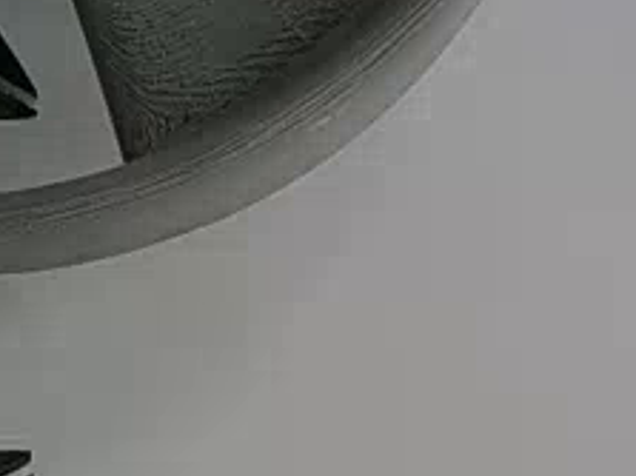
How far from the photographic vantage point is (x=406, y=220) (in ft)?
0.727

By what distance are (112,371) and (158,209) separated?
4.95 inches

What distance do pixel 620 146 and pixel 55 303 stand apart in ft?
0.692

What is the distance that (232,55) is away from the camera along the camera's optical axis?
0.456ft

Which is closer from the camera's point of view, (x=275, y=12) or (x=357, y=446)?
(x=275, y=12)

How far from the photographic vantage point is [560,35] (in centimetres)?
22.4

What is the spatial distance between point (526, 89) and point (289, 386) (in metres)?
0.135

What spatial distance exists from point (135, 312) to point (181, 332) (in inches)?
0.73

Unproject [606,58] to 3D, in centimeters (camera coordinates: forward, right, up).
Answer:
(22.3, 10.1, 6.3)

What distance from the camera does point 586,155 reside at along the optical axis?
0.723ft

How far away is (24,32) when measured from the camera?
23.3cm

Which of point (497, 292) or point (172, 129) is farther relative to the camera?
point (497, 292)

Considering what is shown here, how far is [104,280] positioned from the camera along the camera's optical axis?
224mm

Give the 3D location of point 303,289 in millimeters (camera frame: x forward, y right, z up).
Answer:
(221, -5, -19)

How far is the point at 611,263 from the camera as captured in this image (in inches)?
8.55

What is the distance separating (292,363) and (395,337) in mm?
38

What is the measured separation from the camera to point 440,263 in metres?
0.220

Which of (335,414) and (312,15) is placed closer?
(312,15)

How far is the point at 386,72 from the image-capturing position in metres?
0.122

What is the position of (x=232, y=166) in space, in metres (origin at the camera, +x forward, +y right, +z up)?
(0.118, -0.016, 0.013)

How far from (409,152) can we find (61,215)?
0.138m
